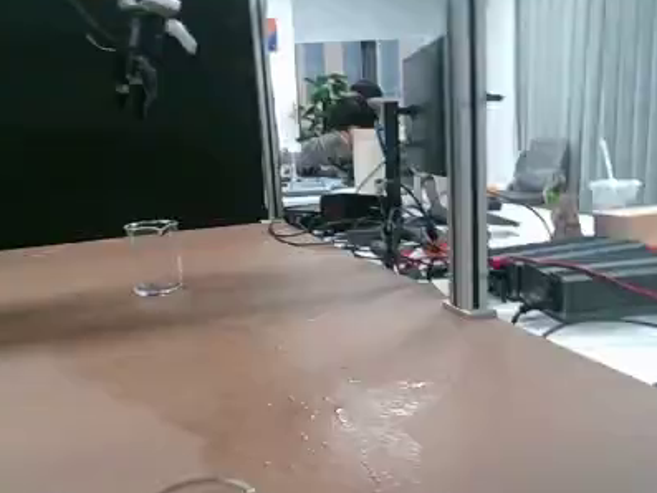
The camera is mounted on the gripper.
The estimated depth of the surface at column 115, row 434 from the camera is 55 cm.
The picture puts the surface at column 0, row 434 at a depth of 56 cm.
Looking through the camera, the surface at column 639, row 270 is about 85 cm away.
Along the camera's viewing axis, the surface at column 484, row 88 is 82 cm out.
The surface at column 341, row 201 and the surface at column 484, row 88 sit about 82 cm from each other.
Between the surface at column 376, row 143 and the surface at column 27, row 374, the object deeper in the scene is the surface at column 376, row 143.
The camera sees the surface at column 341, row 201 at a depth of 161 cm.
From the surface at column 27, row 374 to the surface at column 376, row 143 it is 154 cm.
